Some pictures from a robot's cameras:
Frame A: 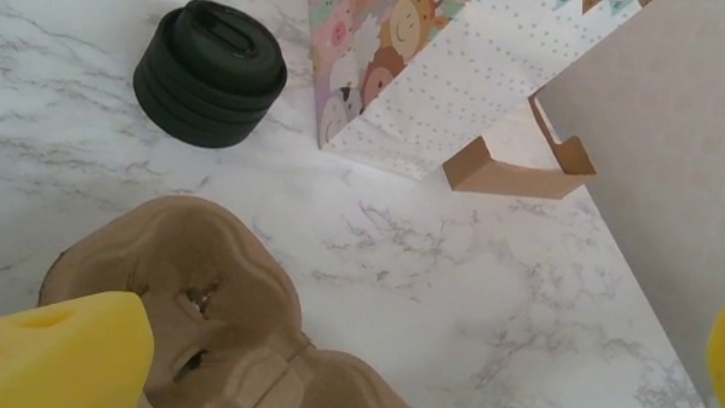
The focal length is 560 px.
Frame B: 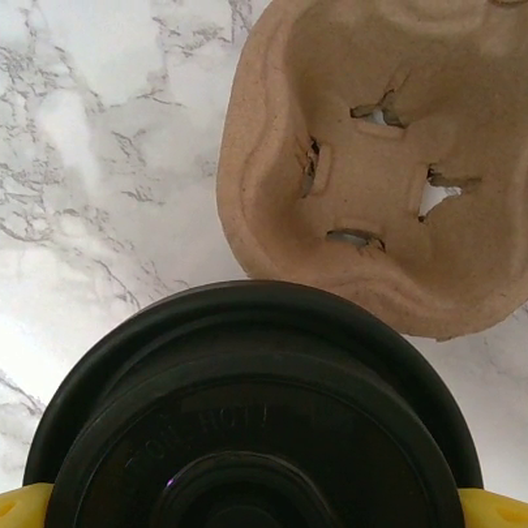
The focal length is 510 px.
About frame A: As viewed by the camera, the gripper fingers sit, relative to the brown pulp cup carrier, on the right.
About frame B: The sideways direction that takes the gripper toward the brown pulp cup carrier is right.
